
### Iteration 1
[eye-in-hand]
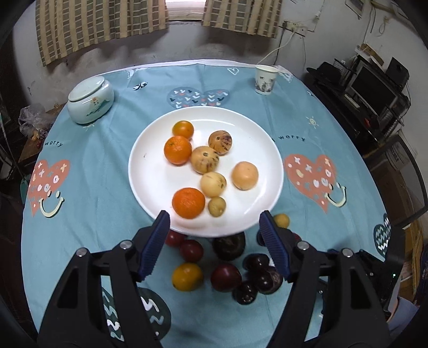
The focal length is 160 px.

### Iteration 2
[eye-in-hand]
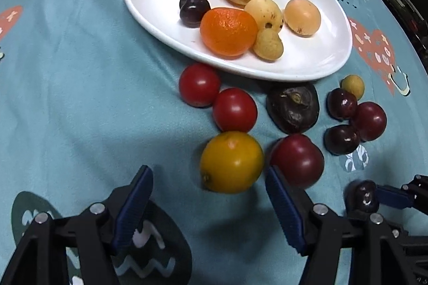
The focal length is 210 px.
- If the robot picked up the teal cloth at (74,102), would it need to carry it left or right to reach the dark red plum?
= right
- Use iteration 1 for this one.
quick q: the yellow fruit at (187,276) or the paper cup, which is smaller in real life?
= yellow fruit
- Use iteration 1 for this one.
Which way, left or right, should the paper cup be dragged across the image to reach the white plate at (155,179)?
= left
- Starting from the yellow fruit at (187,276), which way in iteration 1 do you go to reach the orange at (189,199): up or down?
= up
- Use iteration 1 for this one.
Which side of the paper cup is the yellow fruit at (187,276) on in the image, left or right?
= left
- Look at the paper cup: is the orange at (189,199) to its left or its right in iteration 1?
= left
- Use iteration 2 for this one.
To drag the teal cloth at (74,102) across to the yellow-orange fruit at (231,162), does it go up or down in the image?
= down
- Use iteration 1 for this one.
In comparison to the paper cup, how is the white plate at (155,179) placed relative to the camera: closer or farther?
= closer
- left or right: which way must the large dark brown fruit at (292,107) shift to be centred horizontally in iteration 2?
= left
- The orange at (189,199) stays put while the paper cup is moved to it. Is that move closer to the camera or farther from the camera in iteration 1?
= closer
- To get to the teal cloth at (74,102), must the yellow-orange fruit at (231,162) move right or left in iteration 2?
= left
